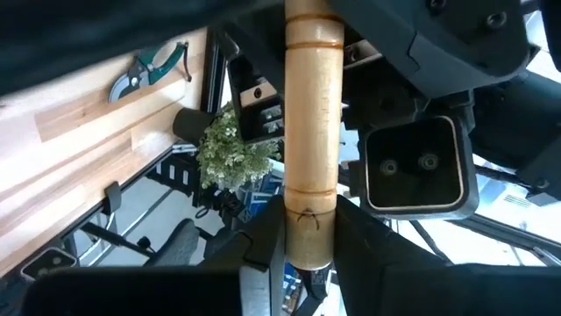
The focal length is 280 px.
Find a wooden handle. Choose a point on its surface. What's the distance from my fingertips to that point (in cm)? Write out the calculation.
Where the fingertips would meet: at (309, 210), depth ~ 11.0 cm
Wooden handle: at (314, 25), depth ~ 7.9 cm
Ahead = object depth - fingertip depth = 7.9 - 11.0 = -3.1 cm
Right of the fingertips ~ -0.1 cm
Down from the fingertips ~ -5.7 cm
Distance = sqrt(ahead**2 + right**2 + down**2) = sqrt((-3.1)**2 + (-0.1)**2 + (-5.7)**2) = 6.5 cm
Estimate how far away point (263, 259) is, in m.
0.06
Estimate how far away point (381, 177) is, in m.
0.14
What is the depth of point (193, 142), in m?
0.67
